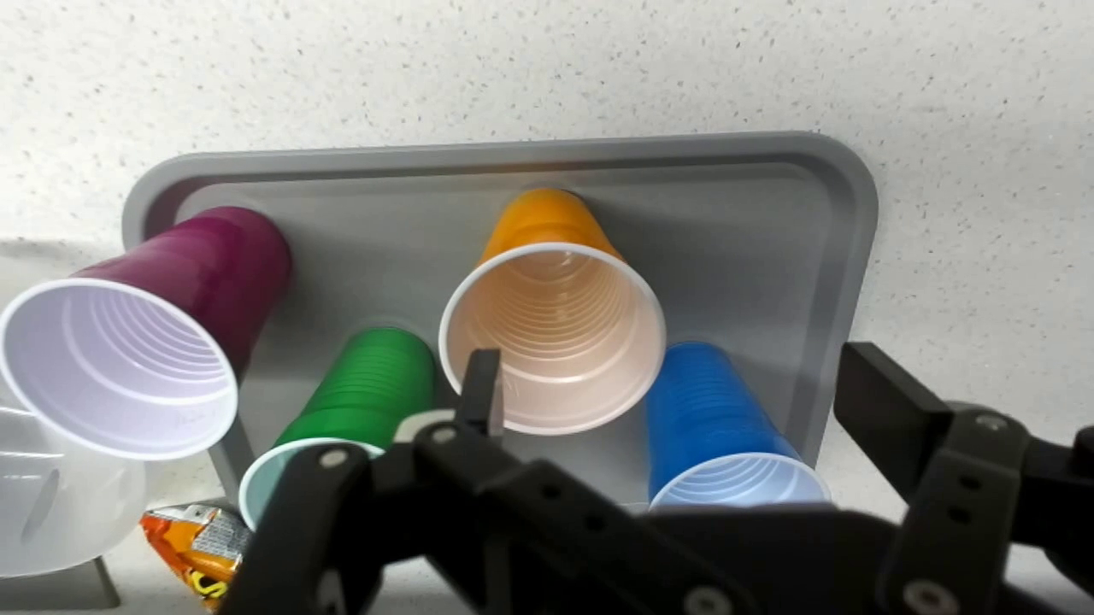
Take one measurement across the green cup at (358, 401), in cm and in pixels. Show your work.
True span ≈ 13.8 cm
Endpoints: (241, 510), (424, 342)
Span in pixels = sqrt((424 - 241)^2 + (510 - 342)^2) = 248 px
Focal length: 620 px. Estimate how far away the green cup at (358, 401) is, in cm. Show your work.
Distance = focal length * true span / span in pixels = 620 * 13.8 / 248 = 34.5 cm
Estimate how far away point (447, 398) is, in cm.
41.6
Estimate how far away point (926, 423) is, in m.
0.121
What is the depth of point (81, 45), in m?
0.304
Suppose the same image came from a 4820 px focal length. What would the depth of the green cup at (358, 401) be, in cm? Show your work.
Distance = focal length * true span / span in pixels = 4820 * 13.8 / 248 = 268.2 cm
